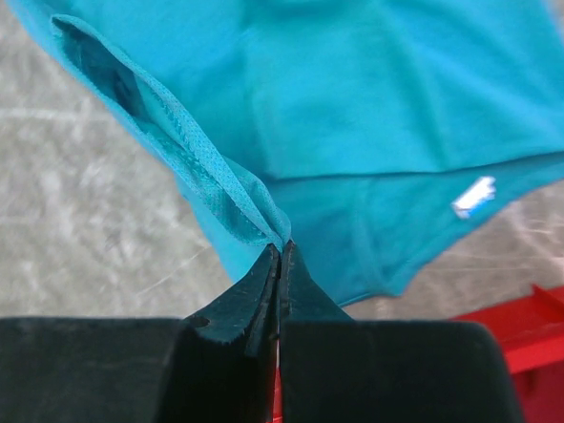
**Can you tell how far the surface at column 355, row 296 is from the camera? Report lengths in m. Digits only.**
0.273

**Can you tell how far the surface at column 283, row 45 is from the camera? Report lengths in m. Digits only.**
0.236

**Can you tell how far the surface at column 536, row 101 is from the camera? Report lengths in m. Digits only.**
0.235

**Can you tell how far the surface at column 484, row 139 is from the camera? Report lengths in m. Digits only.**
0.236

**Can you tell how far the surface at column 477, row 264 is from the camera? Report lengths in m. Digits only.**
0.266

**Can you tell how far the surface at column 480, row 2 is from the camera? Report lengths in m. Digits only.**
0.225

